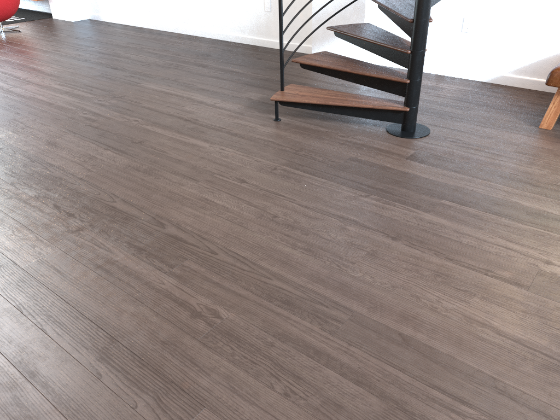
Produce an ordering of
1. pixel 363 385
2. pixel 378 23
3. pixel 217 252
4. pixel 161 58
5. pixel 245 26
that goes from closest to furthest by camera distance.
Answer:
pixel 363 385 < pixel 217 252 < pixel 378 23 < pixel 161 58 < pixel 245 26

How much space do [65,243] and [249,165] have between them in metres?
1.17

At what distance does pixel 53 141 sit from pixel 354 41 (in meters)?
2.31

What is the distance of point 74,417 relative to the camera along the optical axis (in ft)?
4.90

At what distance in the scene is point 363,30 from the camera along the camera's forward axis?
3704 mm

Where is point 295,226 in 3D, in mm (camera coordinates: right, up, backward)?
(74, -82, -2390)

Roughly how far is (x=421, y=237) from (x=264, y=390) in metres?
1.11

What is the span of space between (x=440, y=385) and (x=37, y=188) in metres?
2.38

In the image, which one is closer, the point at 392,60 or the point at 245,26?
the point at 392,60

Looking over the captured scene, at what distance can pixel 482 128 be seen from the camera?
3.43m

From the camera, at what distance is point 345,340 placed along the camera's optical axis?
1.74 m

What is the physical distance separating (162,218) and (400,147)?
1622mm

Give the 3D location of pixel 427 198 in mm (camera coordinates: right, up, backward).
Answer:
(788, 60, -2593)

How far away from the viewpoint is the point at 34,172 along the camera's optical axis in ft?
9.79

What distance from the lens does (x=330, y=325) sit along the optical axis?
1.80m

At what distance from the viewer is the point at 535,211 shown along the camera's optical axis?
2.46 m

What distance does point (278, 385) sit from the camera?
158 centimetres

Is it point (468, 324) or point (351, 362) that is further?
point (468, 324)

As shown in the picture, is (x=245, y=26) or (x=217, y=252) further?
(x=245, y=26)

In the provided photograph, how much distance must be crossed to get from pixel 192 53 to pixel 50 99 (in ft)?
6.20

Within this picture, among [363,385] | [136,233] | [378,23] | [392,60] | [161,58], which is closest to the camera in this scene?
[363,385]

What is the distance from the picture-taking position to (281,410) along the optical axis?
4.90 ft

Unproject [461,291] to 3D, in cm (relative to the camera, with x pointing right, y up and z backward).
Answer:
(73, -33, -195)
